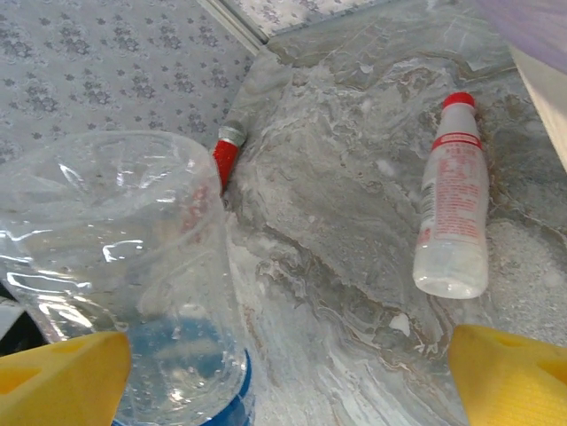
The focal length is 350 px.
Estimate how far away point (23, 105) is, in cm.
56.5
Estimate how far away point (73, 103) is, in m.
0.609
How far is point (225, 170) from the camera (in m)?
0.618
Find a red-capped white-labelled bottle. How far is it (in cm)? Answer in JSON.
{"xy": [452, 204], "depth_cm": 27.9}
